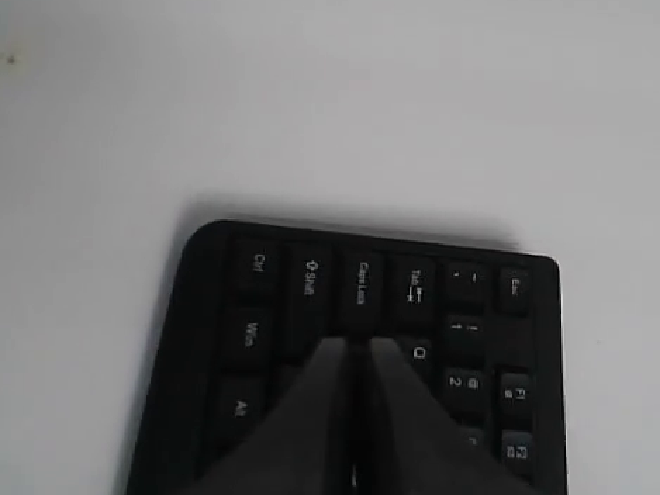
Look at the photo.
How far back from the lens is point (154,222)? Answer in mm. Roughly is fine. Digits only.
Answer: 259
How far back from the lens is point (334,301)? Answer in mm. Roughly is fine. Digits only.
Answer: 244
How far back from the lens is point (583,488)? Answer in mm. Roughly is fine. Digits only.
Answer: 260
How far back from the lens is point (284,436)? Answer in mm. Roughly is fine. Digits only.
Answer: 83
